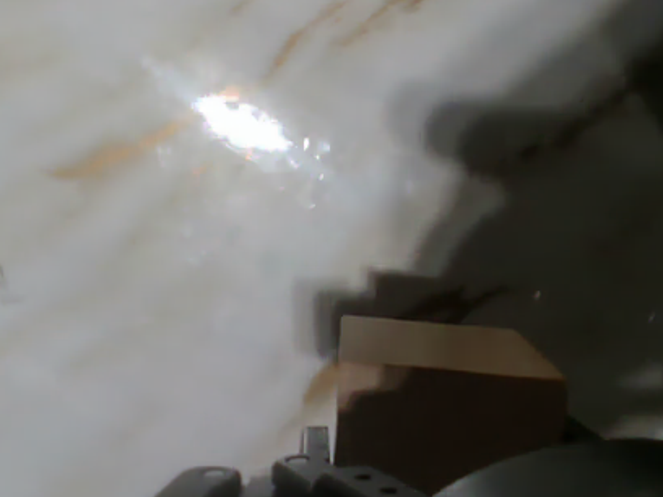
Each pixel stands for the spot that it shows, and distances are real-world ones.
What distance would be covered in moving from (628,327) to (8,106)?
0.301 meters

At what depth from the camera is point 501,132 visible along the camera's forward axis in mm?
333

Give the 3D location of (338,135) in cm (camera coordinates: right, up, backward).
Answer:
(0.3, 5.1, -33.3)

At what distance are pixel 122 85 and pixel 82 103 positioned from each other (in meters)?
0.020

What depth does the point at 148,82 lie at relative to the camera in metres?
0.329

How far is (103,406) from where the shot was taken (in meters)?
0.350

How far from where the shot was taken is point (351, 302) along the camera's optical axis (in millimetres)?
343

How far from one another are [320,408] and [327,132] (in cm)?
13.1

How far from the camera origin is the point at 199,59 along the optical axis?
32.8cm

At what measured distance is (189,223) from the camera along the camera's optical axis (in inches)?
13.29

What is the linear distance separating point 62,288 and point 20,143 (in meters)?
0.069

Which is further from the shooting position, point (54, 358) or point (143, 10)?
point (54, 358)

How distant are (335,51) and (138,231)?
121mm

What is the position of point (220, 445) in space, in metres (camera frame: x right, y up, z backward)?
(-0.054, -0.096, -0.353)

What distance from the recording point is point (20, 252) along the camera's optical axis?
33.9 centimetres

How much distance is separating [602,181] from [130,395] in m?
0.241

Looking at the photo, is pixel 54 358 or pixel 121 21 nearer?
pixel 121 21

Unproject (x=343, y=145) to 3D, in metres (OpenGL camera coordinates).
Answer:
(0.005, 0.047, -0.333)

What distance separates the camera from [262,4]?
32.5cm

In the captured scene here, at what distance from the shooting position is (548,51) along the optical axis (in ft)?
1.078
